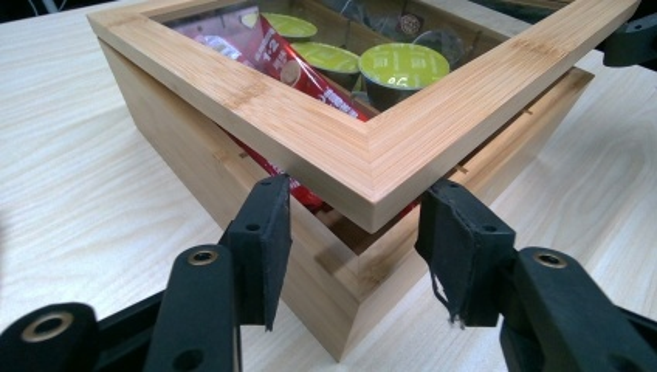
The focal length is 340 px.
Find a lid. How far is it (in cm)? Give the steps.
Location: (402, 65)
Endpoints: (360, 66), (448, 66)
Size in pixels = 448 - 360 = 88 px
Real size ≈ 5.1 cm
Depth = focal length · real size / size in pixels = 340 · 5.1 / 88 = 19.7 cm
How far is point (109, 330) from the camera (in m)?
0.06
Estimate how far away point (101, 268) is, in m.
0.18
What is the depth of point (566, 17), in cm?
16.8
